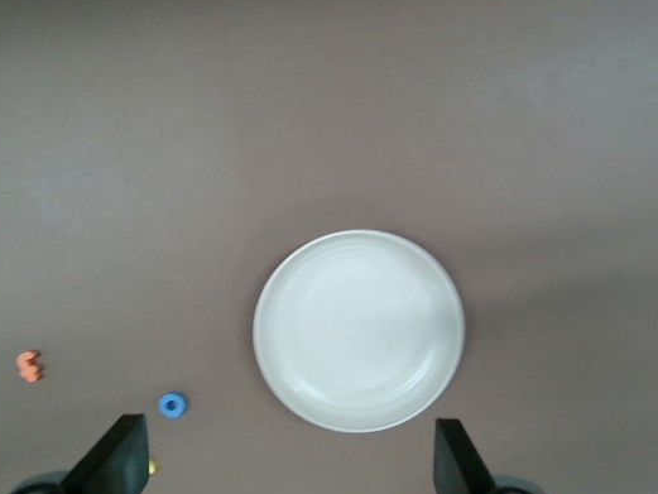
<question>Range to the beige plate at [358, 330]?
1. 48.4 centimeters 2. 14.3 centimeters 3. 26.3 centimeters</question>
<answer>1</answer>
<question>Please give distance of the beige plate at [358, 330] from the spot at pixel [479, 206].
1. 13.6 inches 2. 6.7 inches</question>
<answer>2</answer>
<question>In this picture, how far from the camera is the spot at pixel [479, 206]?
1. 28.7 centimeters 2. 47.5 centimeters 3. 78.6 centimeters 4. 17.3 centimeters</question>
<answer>2</answer>
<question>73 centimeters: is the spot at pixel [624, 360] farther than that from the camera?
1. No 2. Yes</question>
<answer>1</answer>
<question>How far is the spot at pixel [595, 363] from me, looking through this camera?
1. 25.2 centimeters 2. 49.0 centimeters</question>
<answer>2</answer>
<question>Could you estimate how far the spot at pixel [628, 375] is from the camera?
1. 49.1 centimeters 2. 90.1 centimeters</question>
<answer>1</answer>
